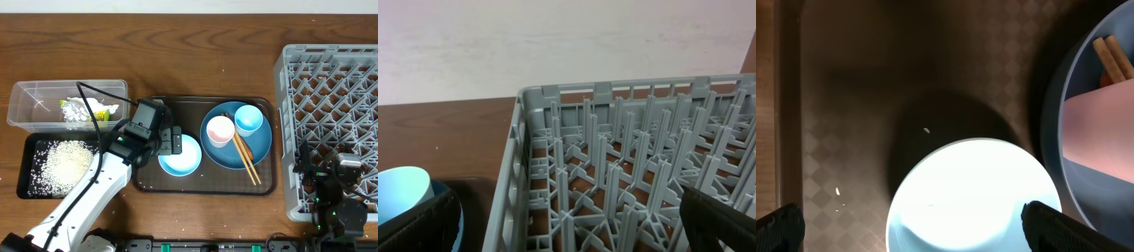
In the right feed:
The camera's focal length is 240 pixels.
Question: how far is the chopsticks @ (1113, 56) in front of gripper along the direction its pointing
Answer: 135 mm

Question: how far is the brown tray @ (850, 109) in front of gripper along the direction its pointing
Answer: 102 mm

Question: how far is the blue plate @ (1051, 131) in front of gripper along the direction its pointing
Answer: 80 mm

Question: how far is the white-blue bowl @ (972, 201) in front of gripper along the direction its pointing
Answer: 82 mm

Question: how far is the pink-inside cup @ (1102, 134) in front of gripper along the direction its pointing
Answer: 62 mm

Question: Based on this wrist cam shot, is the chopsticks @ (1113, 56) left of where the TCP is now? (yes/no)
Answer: no

